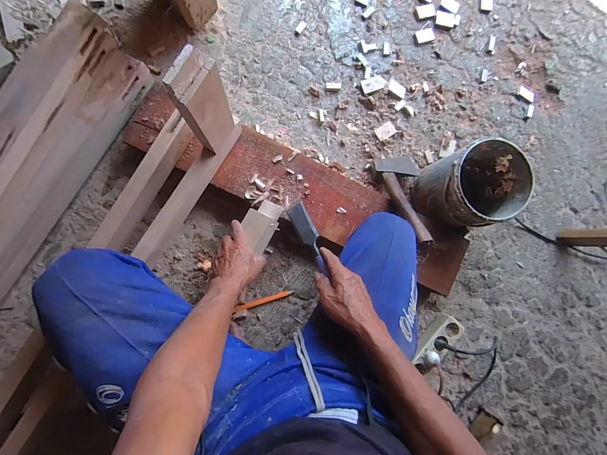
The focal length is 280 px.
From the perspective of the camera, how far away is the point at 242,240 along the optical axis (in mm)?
586

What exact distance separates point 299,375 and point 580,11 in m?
1.277

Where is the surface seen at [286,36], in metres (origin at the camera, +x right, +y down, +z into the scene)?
(-0.044, -0.493, 0.731)

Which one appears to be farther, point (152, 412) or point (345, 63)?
point (345, 63)

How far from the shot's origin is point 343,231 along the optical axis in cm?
66.7

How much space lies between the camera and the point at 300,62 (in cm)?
73.7

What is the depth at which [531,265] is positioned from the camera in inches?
31.47

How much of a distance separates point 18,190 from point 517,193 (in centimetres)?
102.9

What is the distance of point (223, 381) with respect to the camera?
0.417m

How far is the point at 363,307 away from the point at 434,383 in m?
0.494

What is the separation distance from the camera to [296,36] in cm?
73.7

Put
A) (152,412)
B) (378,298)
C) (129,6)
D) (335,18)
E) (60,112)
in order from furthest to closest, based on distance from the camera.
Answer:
(335,18)
(129,6)
(60,112)
(378,298)
(152,412)

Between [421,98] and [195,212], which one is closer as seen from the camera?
[195,212]

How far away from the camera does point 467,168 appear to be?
2.495ft

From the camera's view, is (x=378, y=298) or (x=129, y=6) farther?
(x=129, y=6)

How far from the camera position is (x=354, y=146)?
753 mm

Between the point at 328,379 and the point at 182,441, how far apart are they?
214 mm

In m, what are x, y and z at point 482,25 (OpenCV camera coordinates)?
(0.513, -0.580, 0.815)

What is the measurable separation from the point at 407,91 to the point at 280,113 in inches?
14.03

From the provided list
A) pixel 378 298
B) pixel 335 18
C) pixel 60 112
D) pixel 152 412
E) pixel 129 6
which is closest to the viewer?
pixel 152 412

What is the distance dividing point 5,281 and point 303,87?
78.3 centimetres

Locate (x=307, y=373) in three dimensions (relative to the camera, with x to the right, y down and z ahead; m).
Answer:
(0.006, 0.210, 0.408)

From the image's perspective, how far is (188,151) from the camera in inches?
24.41
